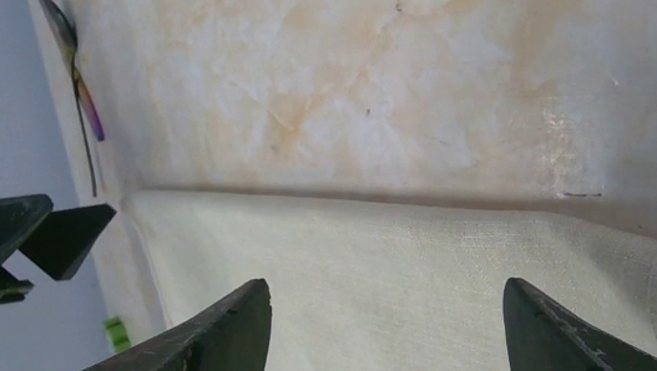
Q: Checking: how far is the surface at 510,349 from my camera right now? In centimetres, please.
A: about 13.5 centimetres
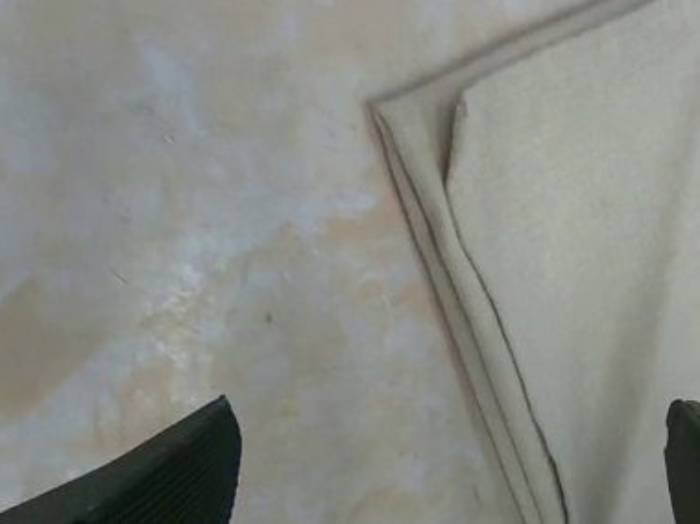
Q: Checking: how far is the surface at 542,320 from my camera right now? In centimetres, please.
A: about 30.7 centimetres
